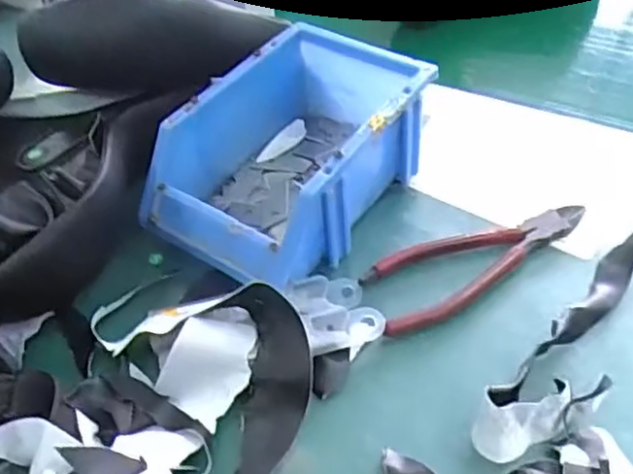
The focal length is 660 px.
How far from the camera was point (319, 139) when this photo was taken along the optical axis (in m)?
0.502

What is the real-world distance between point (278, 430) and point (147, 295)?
0.129m

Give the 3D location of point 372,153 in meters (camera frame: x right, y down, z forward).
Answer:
(0.035, -0.052, 0.414)

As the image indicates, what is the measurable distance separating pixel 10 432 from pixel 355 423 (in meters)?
0.180

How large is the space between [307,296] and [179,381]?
90mm

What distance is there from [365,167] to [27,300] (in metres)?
0.214

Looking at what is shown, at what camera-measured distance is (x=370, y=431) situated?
345 mm

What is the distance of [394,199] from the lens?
1.527 feet

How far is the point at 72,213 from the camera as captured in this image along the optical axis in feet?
1.232

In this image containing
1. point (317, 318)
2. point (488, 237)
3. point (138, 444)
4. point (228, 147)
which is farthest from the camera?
point (228, 147)

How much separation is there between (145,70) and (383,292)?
233mm

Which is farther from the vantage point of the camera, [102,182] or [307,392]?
[102,182]

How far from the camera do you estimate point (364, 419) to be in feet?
1.151

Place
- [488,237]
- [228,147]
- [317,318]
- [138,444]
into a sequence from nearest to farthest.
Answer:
1. [138,444]
2. [317,318]
3. [488,237]
4. [228,147]

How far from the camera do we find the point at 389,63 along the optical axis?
1.444ft

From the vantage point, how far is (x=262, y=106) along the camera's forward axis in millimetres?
482

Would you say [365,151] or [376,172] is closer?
[365,151]

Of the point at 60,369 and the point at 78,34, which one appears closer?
the point at 60,369

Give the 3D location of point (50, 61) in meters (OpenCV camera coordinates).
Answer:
(-0.182, -0.120, 0.454)

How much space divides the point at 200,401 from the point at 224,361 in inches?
0.96

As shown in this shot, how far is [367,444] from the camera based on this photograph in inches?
13.42

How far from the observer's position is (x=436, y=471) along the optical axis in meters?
0.328

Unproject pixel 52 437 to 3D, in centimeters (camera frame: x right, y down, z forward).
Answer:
(-13.2, 10.0, 33.2)
